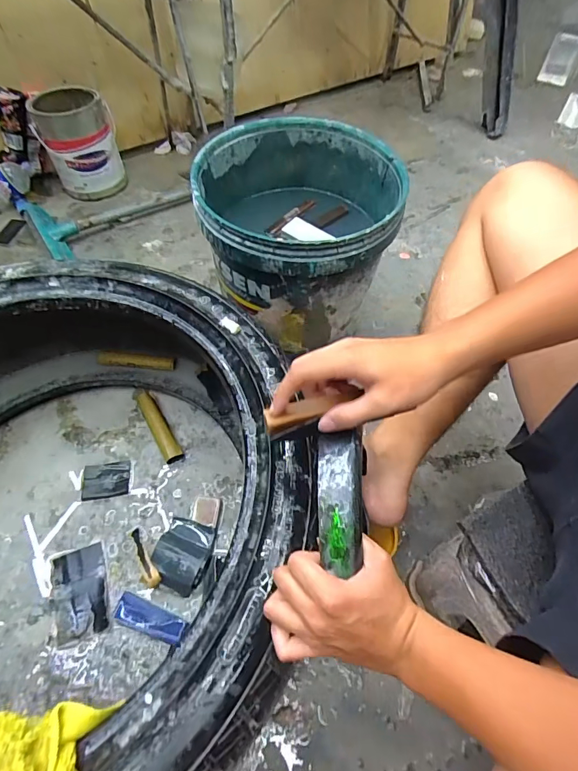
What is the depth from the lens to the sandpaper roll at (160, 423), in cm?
71.0
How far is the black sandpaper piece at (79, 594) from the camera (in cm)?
57.2
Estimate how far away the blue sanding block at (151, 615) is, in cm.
55.2
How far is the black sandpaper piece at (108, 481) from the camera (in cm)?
66.3
